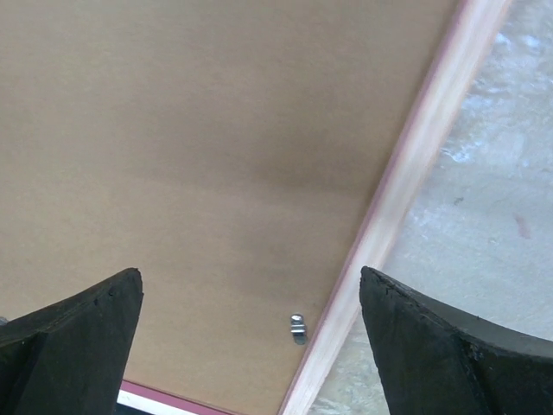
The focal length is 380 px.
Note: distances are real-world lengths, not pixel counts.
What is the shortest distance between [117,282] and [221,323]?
0.137 metres

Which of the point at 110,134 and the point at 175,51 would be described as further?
the point at 110,134

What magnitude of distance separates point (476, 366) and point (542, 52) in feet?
0.509

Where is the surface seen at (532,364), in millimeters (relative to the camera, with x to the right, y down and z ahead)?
(39, 24, 58)

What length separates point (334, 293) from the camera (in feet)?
0.748

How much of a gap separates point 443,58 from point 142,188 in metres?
0.167

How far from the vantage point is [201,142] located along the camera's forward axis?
0.649 ft

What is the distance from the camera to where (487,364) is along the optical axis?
6.9 cm

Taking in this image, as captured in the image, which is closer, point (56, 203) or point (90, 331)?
point (90, 331)

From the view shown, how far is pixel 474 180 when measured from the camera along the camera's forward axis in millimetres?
192

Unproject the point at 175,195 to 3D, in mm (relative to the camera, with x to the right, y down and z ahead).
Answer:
(-58, -7, 212)

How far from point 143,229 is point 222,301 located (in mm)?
67

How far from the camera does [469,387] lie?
75mm

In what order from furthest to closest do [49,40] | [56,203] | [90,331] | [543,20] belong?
[56,203]
[49,40]
[543,20]
[90,331]

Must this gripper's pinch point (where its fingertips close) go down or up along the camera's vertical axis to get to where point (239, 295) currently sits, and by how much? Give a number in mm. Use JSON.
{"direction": "down", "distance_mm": 27}

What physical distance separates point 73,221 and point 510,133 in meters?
0.244

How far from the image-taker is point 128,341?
0.414 ft

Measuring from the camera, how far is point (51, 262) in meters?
0.241

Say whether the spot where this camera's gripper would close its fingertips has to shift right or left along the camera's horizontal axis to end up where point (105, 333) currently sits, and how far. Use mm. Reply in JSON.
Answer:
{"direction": "left", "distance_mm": 39}

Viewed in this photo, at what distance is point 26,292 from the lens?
25.4cm

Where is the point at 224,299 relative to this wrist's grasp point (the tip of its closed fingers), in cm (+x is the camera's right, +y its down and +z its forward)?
(-2.3, 3.0, 9.0)

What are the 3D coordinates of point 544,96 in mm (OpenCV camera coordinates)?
(120, -50, 174)

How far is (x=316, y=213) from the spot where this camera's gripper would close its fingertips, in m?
0.073

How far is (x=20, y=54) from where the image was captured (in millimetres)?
187

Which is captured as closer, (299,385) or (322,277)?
(322,277)

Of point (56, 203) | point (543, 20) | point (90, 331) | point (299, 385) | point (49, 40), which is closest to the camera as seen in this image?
point (90, 331)

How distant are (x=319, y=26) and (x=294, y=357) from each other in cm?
19.9
